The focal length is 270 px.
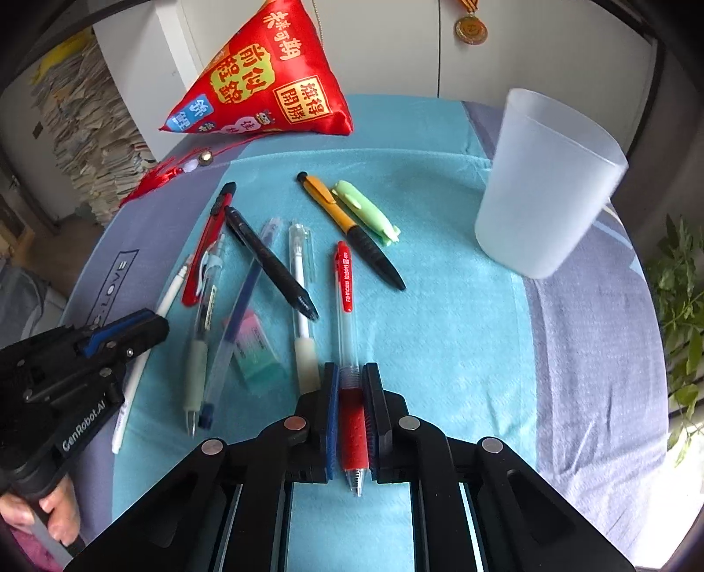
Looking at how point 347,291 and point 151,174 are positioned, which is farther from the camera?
point 151,174

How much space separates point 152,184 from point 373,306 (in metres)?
0.310

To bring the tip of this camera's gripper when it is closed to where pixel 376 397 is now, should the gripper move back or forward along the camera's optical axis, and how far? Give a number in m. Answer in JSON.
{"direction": "back", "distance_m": 0.039}

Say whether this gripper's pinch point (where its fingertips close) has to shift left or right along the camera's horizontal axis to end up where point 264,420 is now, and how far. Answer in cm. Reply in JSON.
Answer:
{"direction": "left", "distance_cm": 4.3}

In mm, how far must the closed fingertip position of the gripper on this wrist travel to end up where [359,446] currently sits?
37

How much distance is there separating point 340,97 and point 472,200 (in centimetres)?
16.8

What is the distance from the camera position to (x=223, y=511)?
0.049 m

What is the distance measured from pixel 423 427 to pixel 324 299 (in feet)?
0.304

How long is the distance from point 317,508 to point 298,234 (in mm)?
157

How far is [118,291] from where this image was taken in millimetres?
175

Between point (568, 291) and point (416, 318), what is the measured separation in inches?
4.27

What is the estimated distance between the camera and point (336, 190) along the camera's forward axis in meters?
0.182

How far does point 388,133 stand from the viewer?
0.760 feet

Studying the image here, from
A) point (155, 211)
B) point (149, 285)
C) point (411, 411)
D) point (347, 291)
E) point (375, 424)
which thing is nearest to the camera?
point (375, 424)

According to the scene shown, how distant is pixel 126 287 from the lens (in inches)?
6.91

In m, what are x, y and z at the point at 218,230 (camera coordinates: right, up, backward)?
(-0.100, 0.053, -0.184)

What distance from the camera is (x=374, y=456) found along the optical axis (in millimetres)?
71

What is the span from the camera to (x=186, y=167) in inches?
9.84

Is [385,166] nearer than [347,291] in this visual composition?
No

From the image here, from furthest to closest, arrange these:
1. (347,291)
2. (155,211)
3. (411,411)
(155,211) > (347,291) > (411,411)

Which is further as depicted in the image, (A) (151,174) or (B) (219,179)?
(A) (151,174)

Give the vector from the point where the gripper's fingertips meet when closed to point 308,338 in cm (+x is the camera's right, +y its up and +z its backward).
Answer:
(-2.2, 1.8, -0.5)

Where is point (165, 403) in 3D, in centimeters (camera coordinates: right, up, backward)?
(-11.0, -6.2, -12.7)

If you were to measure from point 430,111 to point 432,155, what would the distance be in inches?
4.57

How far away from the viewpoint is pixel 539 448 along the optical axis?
0.095 m

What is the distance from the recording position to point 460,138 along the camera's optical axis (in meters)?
0.221

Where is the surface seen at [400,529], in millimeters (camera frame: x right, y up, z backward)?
(23, -102, -88)
